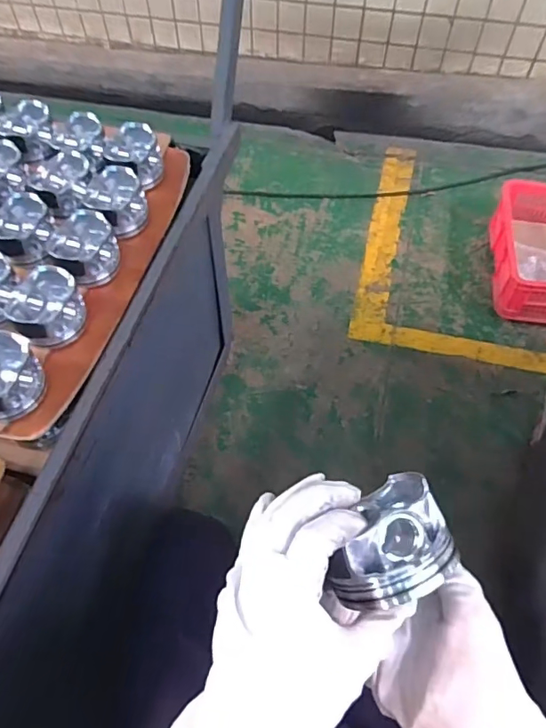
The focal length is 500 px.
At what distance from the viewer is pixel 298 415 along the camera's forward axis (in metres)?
1.282

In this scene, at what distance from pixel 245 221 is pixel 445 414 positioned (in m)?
0.882

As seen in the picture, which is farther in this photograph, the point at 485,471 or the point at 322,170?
the point at 322,170

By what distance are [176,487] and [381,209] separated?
1.148 metres

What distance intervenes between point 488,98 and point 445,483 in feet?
4.746

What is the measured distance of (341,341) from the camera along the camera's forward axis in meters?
1.400

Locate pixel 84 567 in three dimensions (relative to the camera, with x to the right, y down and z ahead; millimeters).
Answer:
(-240, 259, 612)

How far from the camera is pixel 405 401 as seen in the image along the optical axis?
1301 mm

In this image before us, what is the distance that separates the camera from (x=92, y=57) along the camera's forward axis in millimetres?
2114

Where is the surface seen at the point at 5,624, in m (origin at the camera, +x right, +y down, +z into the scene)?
(-0.246, 0.239, 0.439)

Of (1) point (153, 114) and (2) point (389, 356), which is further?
(1) point (153, 114)

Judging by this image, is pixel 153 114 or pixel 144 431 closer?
pixel 144 431

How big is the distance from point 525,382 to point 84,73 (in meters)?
2.127

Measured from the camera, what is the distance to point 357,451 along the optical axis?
48.67 inches

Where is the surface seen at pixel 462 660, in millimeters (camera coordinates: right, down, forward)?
(112, 175, 288)

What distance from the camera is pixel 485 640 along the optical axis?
0.953 feet

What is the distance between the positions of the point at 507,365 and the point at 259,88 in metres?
1.452

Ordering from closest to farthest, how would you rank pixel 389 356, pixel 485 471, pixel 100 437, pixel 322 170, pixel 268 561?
1. pixel 268 561
2. pixel 100 437
3. pixel 485 471
4. pixel 389 356
5. pixel 322 170

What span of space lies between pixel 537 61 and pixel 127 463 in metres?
1.955

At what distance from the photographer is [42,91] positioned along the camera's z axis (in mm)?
2262

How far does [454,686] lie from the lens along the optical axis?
28.5cm

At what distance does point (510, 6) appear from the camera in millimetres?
1694

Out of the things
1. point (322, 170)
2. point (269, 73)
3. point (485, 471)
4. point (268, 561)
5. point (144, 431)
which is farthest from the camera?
point (269, 73)
